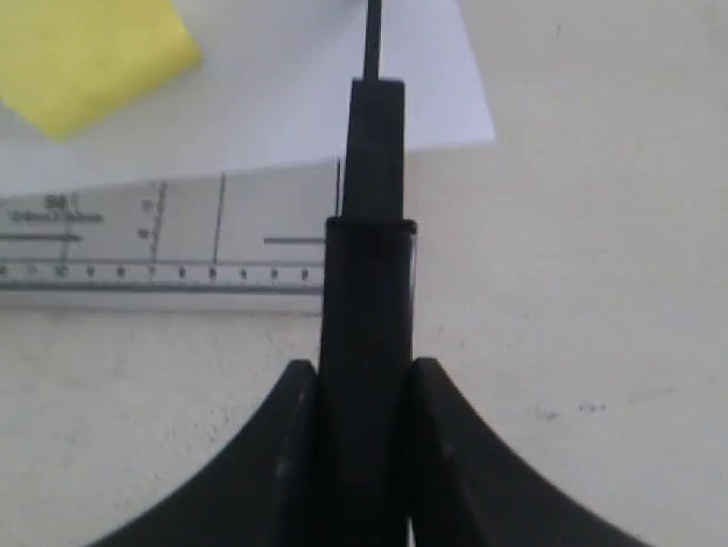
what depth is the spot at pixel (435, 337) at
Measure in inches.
Approximately 8.3 in
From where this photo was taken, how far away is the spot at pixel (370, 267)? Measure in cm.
Approximately 10.5 cm
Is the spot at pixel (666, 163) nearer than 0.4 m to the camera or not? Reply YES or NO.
YES
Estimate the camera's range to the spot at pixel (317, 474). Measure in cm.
Approximately 7.7 cm
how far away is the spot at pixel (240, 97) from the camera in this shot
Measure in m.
Approximately 0.198 m
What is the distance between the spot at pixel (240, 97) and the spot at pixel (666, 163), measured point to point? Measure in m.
Approximately 0.162 m
